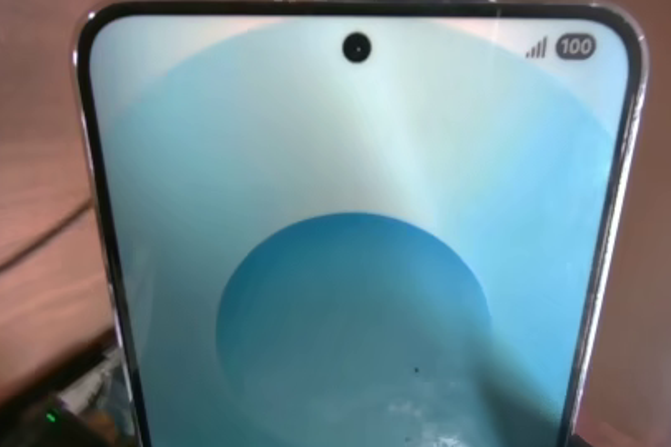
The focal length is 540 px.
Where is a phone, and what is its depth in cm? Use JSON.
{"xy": [359, 152], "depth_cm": 6.9}
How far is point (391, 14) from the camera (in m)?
0.064
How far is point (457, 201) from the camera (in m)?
0.071
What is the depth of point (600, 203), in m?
0.071
